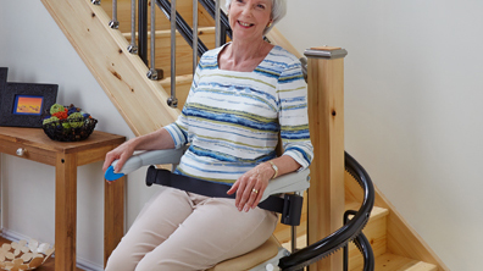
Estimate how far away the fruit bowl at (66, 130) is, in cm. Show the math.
Opposite edges: (41, 127), (96, 124)
Actual size ≈ 20.1 cm
Apparent size = √((96 − 41)² + (127 − 124)²) = 55 px
Focal length ≈ 700 px
Depth = focal length × actual size / apparent size = 700 × 20.1 / 55 = 255.8 cm
